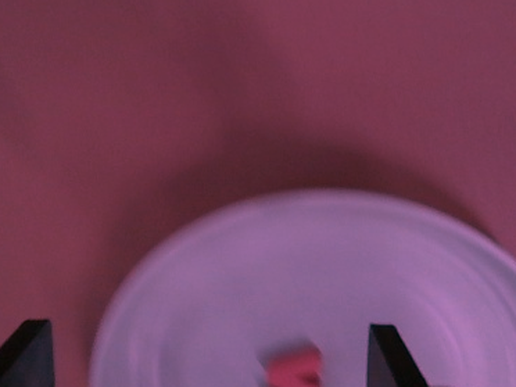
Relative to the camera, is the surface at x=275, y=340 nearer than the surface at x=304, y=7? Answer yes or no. no
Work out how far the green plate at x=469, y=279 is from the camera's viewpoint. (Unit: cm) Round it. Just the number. 22
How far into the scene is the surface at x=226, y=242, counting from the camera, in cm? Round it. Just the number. 22
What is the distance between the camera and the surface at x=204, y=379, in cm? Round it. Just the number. 25
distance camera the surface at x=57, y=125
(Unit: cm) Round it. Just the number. 22
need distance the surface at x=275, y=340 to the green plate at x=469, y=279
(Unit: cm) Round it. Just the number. 8
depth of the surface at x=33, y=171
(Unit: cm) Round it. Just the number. 23
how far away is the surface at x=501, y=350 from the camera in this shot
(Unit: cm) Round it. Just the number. 23
